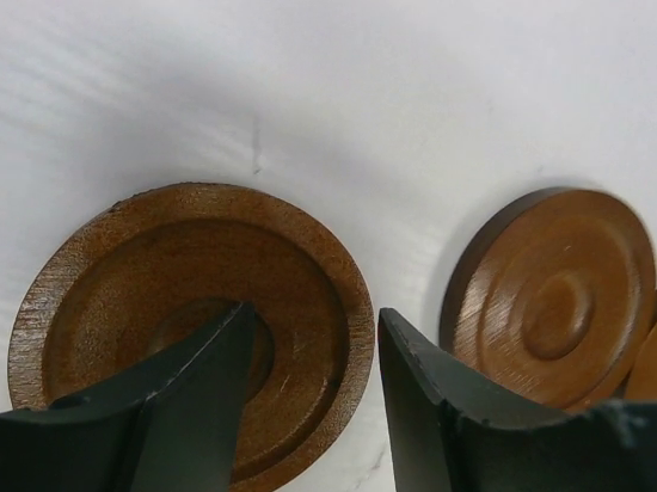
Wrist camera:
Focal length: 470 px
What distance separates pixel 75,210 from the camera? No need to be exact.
13 cm.
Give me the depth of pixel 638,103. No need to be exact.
20 cm.
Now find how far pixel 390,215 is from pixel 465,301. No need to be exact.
4 cm.
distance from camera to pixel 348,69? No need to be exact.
15 cm.
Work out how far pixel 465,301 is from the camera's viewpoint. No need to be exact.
18 cm.
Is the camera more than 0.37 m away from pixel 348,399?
No.
